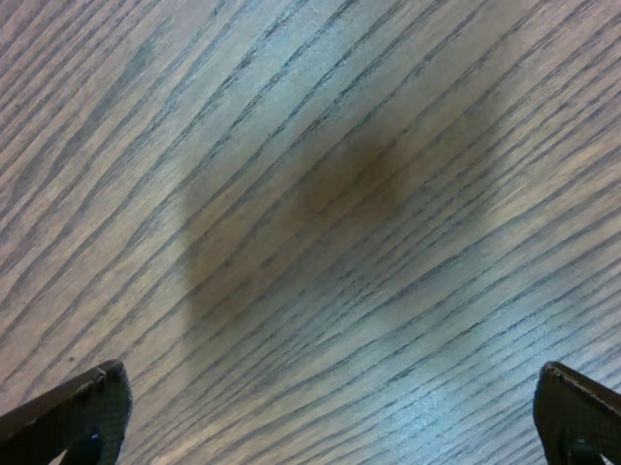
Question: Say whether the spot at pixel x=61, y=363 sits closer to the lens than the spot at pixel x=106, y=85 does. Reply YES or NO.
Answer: NO.

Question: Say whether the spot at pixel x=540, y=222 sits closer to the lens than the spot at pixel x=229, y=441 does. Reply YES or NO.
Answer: YES.

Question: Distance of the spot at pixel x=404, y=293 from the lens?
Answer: Roughly 0.154 meters.

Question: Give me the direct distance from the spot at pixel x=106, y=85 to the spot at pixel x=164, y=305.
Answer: Roughly 0.081 meters.

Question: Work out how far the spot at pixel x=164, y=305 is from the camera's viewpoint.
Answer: Roughly 0.163 meters.

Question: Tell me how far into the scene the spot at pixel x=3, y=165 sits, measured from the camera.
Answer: Roughly 0.154 meters.

